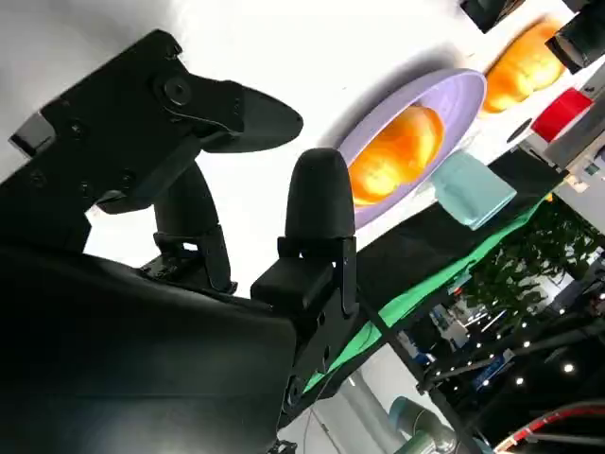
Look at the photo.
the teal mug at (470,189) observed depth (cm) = 49.7
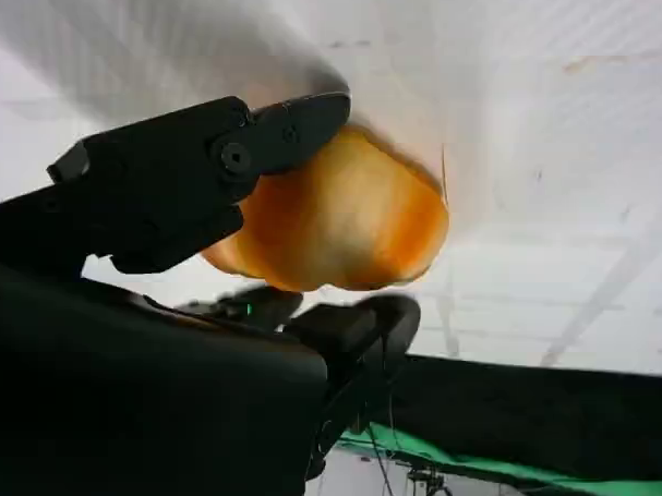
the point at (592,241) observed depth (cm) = 18.2
